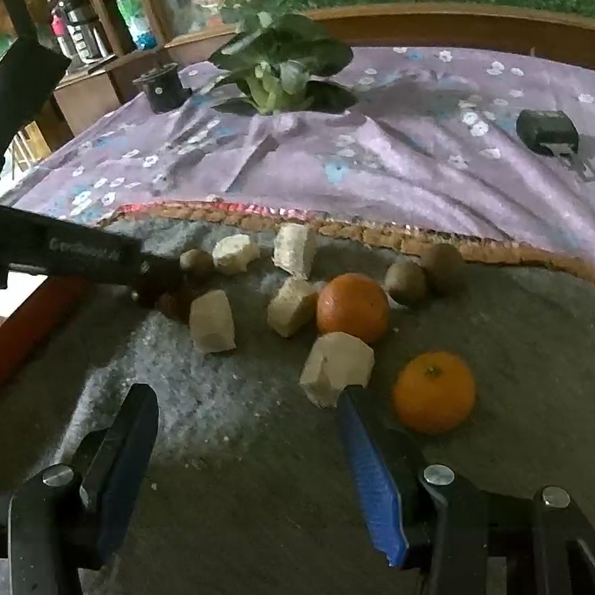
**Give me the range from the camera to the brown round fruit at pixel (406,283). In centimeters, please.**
around 18.8 cm

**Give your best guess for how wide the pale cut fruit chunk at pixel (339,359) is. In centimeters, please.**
around 2.7 cm

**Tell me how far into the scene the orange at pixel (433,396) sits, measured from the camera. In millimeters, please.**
around 138 mm

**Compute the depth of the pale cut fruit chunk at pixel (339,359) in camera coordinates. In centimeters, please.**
around 16.3 cm

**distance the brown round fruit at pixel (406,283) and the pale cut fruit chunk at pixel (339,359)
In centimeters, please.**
around 5.6 cm

